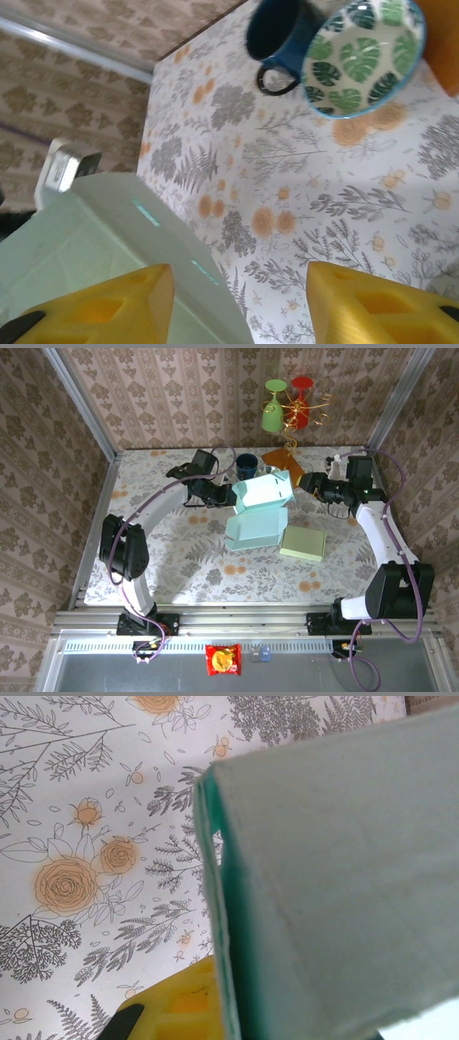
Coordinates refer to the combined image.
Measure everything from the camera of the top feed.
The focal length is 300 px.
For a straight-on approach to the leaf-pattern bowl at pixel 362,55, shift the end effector 14 cm right and 4 cm up.
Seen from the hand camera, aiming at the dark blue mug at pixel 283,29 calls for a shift up.
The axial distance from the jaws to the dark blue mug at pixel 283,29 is 35 cm.
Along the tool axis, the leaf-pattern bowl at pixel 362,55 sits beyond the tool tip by 27 cm.
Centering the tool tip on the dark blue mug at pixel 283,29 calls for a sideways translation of 6 cm right.
